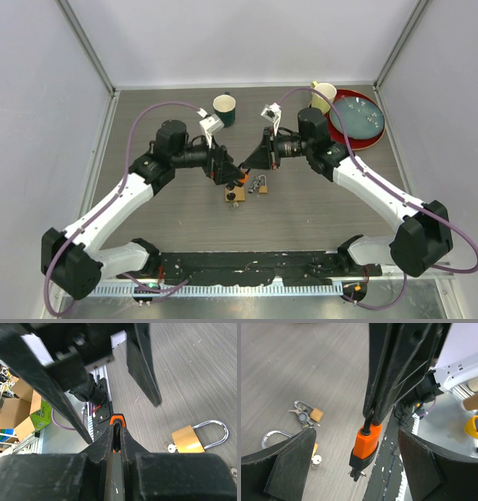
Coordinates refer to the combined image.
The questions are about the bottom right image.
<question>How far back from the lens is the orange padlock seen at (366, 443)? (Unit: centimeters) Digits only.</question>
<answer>14.0</answer>
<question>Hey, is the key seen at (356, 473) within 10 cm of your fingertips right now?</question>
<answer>yes</answer>
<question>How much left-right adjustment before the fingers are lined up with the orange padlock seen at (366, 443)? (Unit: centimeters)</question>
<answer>right by 0.9</answer>
